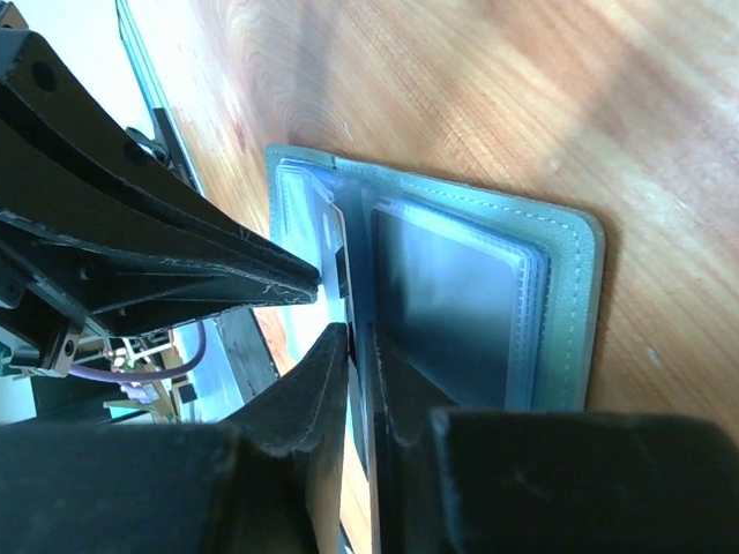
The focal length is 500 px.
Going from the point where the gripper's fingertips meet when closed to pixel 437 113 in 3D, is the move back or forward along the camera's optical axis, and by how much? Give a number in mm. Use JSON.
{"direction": "back", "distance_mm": 29}

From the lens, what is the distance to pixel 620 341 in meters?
0.091

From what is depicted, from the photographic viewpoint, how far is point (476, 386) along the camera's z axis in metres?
0.120

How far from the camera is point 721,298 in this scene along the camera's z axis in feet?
0.243

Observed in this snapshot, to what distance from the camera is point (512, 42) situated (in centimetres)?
9.5

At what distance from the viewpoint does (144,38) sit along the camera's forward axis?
0.460 metres

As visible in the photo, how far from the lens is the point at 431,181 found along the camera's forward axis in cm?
12.4

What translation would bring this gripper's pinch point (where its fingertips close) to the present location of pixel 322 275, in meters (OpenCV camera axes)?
(-0.008, -0.018, 0.040)

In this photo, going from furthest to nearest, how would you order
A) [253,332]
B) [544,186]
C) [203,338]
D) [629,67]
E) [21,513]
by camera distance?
[203,338], [253,332], [544,186], [629,67], [21,513]

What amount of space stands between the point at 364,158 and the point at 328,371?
80 millimetres

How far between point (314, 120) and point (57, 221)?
9.3 cm

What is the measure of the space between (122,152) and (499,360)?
125mm

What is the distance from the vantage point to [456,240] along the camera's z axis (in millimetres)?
116

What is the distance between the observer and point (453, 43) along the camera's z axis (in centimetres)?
10.9

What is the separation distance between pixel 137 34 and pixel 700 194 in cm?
55.1

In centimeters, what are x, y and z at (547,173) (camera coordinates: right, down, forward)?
(3.4, -2.0, 9.6)

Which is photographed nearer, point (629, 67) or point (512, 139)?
point (629, 67)

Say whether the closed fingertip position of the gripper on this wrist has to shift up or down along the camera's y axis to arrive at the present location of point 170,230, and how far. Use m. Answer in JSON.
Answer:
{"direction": "up", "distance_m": 0.032}

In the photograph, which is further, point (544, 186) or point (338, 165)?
point (338, 165)

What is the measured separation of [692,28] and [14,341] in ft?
0.635

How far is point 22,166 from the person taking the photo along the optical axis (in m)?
0.120

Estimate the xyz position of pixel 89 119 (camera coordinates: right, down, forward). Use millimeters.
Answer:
(-82, -46, 141)

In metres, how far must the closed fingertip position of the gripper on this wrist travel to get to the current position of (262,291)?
0.046

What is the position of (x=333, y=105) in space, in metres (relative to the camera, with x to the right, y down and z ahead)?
(-0.012, -0.058, 0.166)

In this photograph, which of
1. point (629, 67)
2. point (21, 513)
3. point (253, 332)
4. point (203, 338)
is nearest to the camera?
point (21, 513)

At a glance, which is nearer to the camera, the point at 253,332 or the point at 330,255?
the point at 330,255
